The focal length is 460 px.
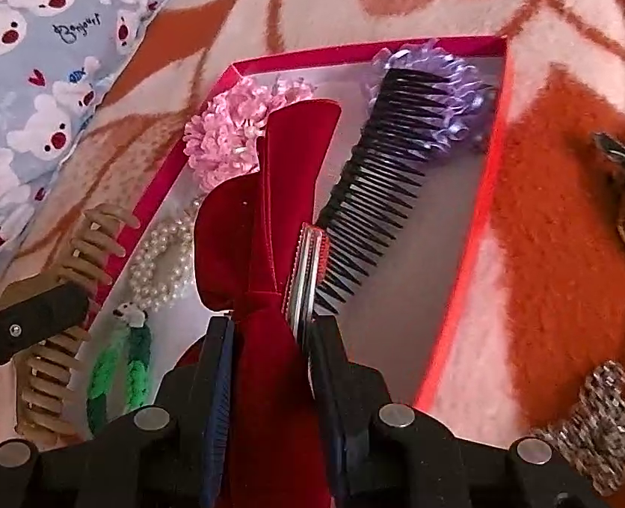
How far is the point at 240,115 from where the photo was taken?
27.2 cm

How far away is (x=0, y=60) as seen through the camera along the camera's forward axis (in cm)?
36.2

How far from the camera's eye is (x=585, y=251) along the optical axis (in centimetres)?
18.5

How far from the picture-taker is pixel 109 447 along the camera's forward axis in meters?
0.068

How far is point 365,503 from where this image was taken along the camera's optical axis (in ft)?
0.226

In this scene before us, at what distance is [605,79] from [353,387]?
0.242m

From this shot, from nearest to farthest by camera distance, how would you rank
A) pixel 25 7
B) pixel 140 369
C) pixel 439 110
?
pixel 439 110 → pixel 140 369 → pixel 25 7

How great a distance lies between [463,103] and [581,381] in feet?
0.449

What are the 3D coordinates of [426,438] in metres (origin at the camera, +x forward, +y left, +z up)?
(0.075, -0.020, -0.033)

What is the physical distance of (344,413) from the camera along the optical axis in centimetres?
8.2

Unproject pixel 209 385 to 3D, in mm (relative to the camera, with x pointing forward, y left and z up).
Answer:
(88, 20, -26)

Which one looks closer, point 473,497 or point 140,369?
point 473,497

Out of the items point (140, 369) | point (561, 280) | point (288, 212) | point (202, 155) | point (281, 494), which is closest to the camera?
point (281, 494)

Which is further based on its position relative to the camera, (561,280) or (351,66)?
(351,66)

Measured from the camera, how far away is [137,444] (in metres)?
0.070

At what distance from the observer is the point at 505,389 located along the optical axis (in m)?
0.172

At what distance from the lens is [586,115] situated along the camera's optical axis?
0.211 metres

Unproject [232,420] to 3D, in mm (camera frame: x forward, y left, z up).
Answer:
(100, 18, -38)

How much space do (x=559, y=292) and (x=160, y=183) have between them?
0.252 meters

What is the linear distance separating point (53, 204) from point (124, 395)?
275 mm

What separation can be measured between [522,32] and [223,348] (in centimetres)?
26.8

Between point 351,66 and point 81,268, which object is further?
point 351,66

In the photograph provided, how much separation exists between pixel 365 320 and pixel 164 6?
50.9 cm
